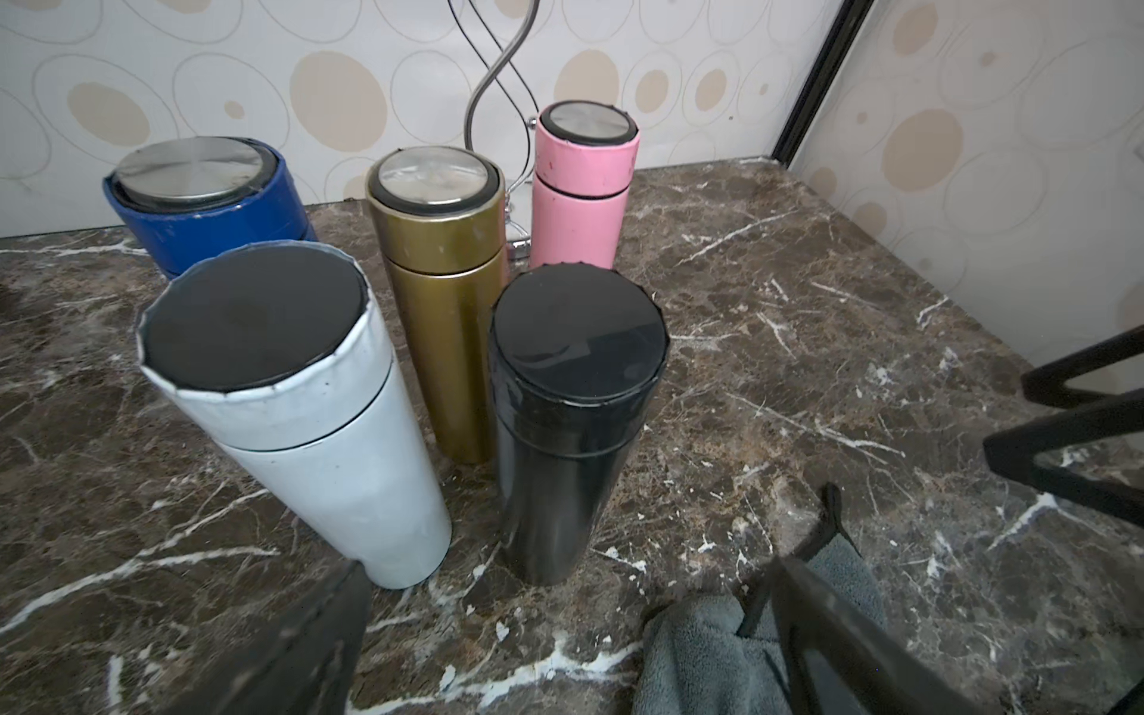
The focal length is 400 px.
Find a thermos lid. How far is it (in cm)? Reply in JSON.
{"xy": [578, 120], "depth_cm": 23.5}
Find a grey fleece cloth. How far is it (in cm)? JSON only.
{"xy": [712, 671], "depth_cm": 22.0}
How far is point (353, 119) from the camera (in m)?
0.507
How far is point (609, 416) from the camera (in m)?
0.123
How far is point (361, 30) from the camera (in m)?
0.451
